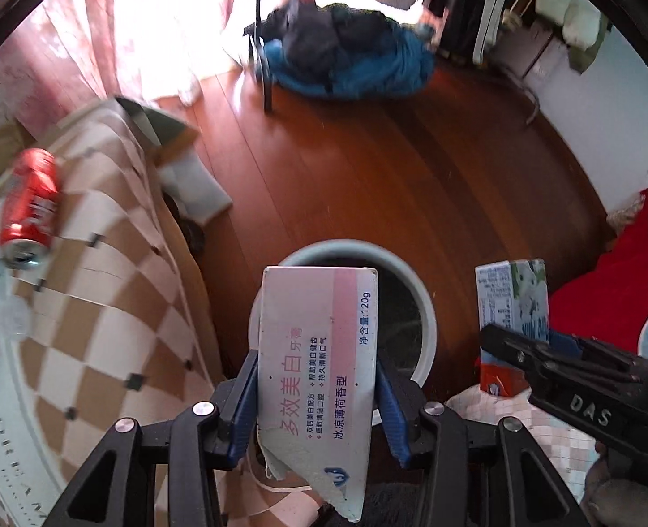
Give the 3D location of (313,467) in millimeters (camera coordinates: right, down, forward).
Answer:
(-4, 77, 84)

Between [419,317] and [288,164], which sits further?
[288,164]

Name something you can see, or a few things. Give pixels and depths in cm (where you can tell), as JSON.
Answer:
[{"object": "round white trash bin", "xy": [421, 294], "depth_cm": 36.3}, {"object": "torn pink-and-white toothpaste box", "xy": [318, 365], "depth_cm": 9.5}, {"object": "checkered tablecloth table", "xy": [103, 294], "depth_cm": 15.8}, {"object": "red soda can", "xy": [29, 209]}]

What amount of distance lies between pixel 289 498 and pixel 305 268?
0.913 feet

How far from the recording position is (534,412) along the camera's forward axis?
241 millimetres

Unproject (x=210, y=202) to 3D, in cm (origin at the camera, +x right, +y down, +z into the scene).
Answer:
(-27.0, -14.9, 61.2)

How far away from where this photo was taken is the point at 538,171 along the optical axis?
92.3 cm

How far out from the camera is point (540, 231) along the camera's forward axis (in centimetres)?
80.4

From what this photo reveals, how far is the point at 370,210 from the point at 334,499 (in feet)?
2.260

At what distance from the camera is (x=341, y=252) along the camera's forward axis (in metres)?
0.377

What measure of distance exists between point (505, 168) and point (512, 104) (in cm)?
68.5

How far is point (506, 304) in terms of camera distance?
136 mm

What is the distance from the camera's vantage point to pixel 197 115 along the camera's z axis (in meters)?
0.779

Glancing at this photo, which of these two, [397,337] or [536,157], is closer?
[397,337]

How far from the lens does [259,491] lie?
216mm

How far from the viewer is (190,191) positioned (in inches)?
21.03

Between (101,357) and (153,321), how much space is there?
0.057m

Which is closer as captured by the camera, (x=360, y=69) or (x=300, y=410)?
(x=300, y=410)
